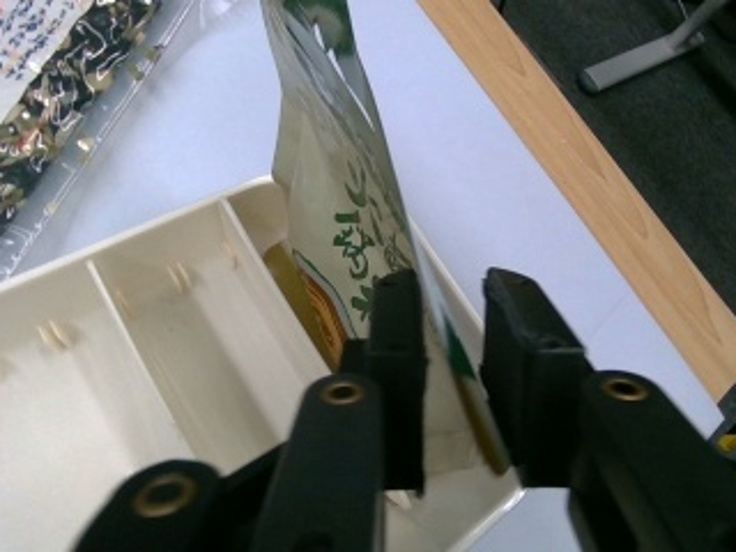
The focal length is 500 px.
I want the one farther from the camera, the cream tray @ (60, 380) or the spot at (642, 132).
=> The spot at (642, 132).
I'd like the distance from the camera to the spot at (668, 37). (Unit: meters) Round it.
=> 1.4 m.
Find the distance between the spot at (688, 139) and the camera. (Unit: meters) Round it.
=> 1.3 m.
